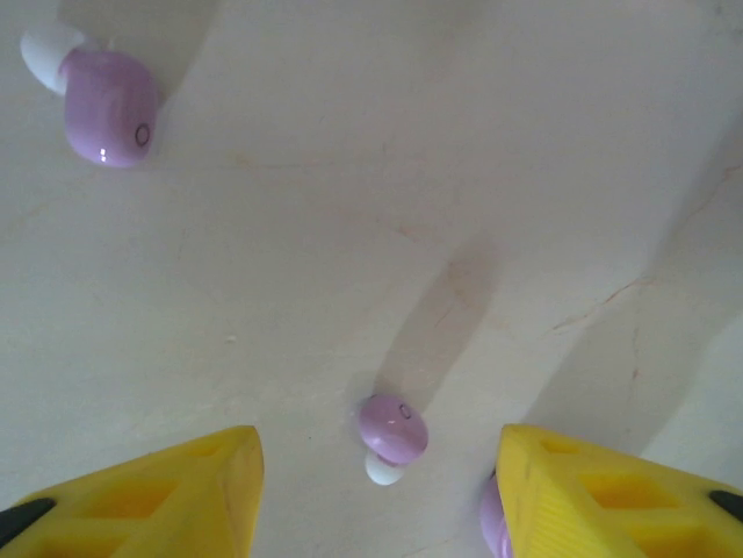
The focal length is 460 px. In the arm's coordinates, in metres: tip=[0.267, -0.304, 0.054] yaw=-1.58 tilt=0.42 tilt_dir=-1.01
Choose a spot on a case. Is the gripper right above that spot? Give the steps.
Case: at (493, 527)
Where the gripper would land: (334, 379)
Offset right in the picture ≈ 0.048 m
Offset up in the picture ≈ -0.056 m
Picture right, in the arm's axes = (cos(yaw), sin(yaw)) = (cos(-1.58), sin(-1.58)) = (-0.009, -1.000)
Picture up, in the arm's axes = (-sin(yaw), cos(yaw)) = (1.000, -0.009)
Move = offset right × picture right + offset up × picture up = 0.048 × (-0.009, -1.000) + (-0.056) × (1.000, -0.009) = (-0.056, -0.047) m
Goal = tip + move = (0.267, -0.304) + (-0.056, -0.047) = (0.211, -0.351) m
Length of the move = √((-0.056)² + (-0.047)²) = 0.073 m
Lined up (within 0.02 m)? 0.073 ≥ 0.02, so no
